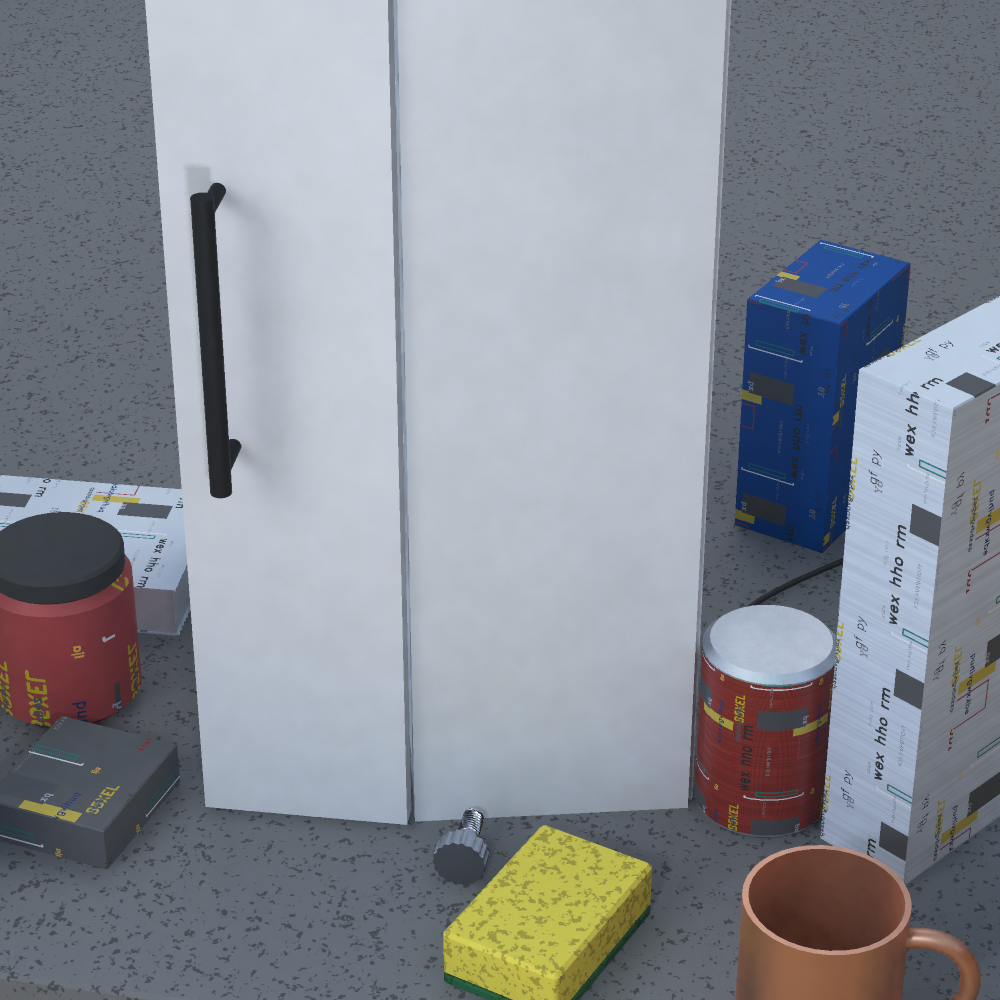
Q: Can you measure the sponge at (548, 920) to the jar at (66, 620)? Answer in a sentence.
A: A string stretched from the sponge at (548, 920) to the jar at (66, 620) would measure 0.34 metres.
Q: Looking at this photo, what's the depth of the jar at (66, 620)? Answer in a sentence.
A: The jar at (66, 620) lies at roughly 1.46 metres from the camera.
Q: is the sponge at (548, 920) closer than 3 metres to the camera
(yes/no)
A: yes
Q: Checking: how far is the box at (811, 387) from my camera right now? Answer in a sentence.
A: The camera sees the box at (811, 387) at a depth of 1.61 metres.
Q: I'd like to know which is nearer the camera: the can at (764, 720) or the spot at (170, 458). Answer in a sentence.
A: In the depth comparison of the can at (764, 720) and the spot at (170, 458), the closer one is the can at (764, 720).
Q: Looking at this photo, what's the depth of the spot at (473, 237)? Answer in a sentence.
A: The camera is separated from the spot at (473, 237) by 1.25 metres.
